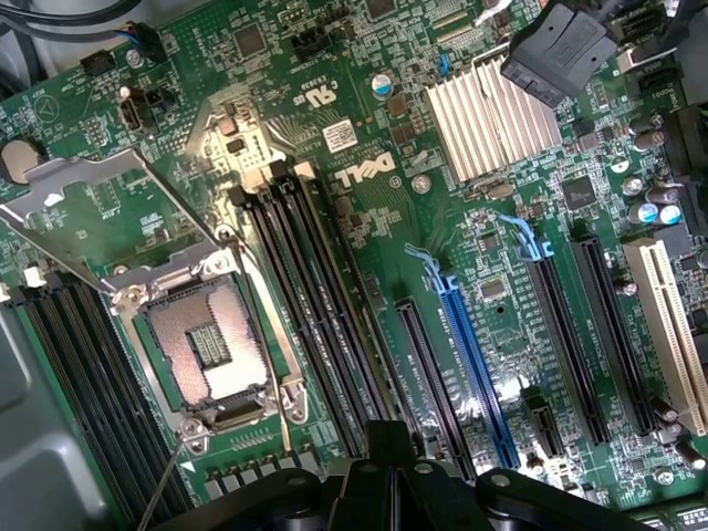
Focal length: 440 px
Which sits closer to the camera, the socket at (210, 342) or the finned heatsink at (488, 116), in this frame?
Answer:
the finned heatsink
which one closer to camera, the surface at (61, 209) or the surface at (495, 70)?
Answer:
the surface at (495, 70)
Estimate depth: the surface at (392, 331). Measure in mm.
Answer:
204 millimeters
How far does the surface at (210, 305) lie from the point of view of this shot? Measure in mm.
Answer:
209 millimeters
Judge whether the surface at (419, 289) lies more than 320 millimeters away from the camera. Reply YES or NO.
Answer:
NO
Camera distance of the surface at (677, 96)? Measure in mm.
Answer:
177 millimeters
What's the camera's distance to the surface at (285, 252)? Measure in mm.
Answer:
201 millimeters
